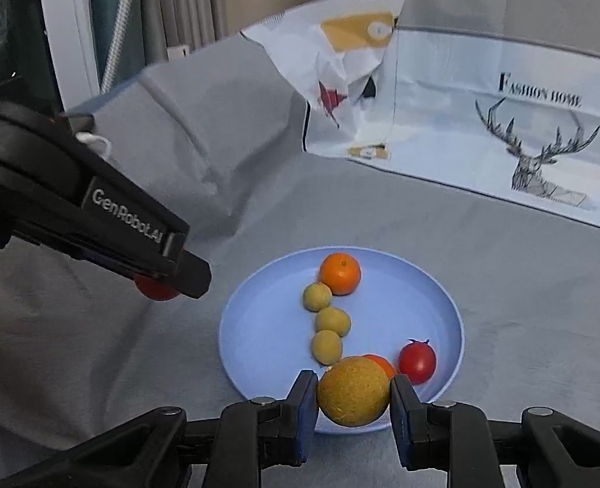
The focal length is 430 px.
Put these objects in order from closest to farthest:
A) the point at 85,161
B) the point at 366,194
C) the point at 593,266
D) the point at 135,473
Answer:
the point at 135,473 → the point at 85,161 → the point at 593,266 → the point at 366,194

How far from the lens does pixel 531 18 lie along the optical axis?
1.639 ft

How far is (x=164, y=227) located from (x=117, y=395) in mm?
250

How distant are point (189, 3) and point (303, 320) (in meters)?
0.842

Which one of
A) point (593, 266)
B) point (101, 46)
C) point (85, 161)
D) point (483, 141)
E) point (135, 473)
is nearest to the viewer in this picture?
point (135, 473)

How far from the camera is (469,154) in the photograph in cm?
59.7

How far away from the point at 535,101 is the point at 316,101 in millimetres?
317

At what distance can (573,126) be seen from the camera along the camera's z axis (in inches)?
20.79

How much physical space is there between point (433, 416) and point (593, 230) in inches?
19.05

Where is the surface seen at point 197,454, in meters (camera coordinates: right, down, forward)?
(-0.024, 0.046, 0.088)

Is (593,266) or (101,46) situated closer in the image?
(593,266)

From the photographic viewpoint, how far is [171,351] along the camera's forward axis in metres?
0.357

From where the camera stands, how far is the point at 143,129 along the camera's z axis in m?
0.387

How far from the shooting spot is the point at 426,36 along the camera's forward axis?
1.940 feet

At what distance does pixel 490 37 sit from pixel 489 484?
642 mm

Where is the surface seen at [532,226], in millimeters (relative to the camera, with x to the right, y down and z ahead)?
(271, -25, 462)

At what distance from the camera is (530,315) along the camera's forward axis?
14.02 inches

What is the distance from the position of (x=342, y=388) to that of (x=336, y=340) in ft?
0.689

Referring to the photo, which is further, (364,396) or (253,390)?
(253,390)

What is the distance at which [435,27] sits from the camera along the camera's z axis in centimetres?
57.8

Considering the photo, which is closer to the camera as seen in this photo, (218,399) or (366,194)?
(218,399)

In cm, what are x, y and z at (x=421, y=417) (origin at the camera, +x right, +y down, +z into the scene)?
(2.9, 4.2, 9.6)

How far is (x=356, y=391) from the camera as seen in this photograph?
0.396 feet
